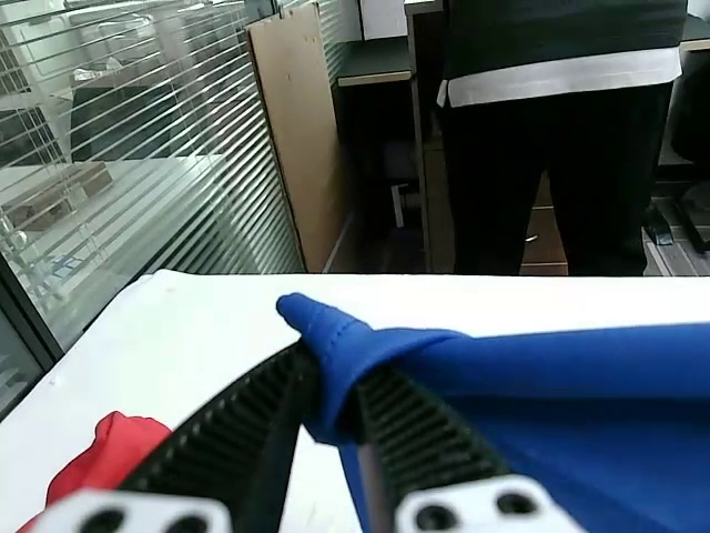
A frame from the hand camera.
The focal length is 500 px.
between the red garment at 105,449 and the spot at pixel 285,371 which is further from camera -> The red garment at 105,449, it's more distant.
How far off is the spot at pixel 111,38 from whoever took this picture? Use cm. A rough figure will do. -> About 82 centimeters.
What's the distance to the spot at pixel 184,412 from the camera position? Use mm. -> That's 533 millimeters.
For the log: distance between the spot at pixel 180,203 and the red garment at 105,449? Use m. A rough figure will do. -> It comes to 0.66 meters.
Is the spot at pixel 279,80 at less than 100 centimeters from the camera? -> no
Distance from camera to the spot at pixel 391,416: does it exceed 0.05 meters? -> yes
